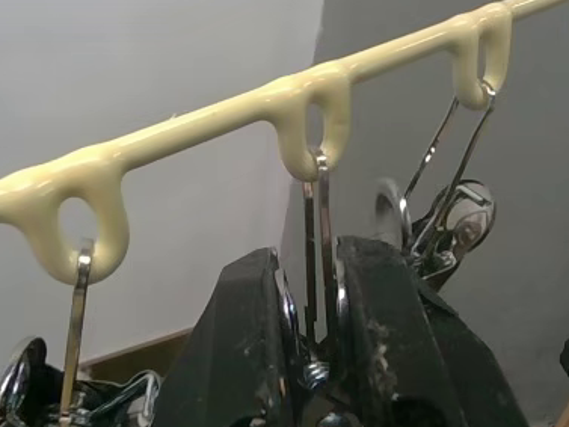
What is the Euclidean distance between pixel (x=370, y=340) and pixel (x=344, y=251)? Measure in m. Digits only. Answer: 0.025
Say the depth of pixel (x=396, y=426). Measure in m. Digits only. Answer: 0.063
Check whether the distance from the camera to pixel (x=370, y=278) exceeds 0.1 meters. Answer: no
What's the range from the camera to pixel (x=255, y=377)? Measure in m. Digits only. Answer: 0.069
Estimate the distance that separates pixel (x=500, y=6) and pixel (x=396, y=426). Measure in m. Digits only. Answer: 0.107
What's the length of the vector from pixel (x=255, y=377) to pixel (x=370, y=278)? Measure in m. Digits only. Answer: 0.023
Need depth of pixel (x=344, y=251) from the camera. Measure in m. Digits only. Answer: 0.093
